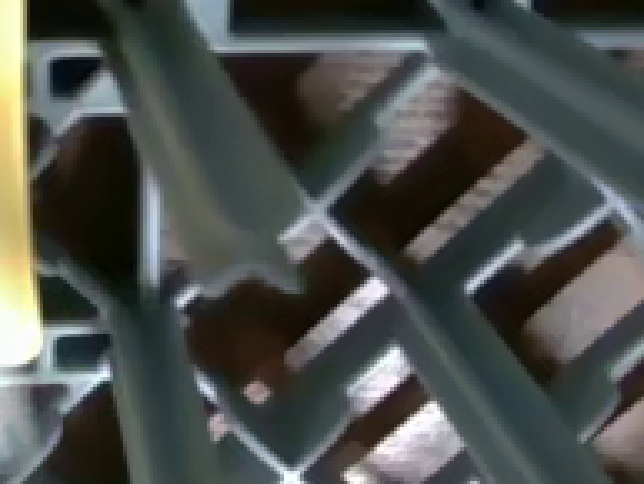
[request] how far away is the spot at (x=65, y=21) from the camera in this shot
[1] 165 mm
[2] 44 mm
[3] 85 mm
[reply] [1]
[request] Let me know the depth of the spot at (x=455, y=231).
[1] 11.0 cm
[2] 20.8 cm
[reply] [2]
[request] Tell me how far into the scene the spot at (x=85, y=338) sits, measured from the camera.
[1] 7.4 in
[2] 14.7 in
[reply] [1]
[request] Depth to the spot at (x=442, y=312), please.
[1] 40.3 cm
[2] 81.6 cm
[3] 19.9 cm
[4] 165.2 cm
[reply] [3]
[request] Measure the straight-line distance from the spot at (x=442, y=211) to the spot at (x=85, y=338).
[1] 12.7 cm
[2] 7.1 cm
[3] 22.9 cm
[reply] [2]
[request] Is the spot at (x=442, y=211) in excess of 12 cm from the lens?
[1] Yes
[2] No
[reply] [1]
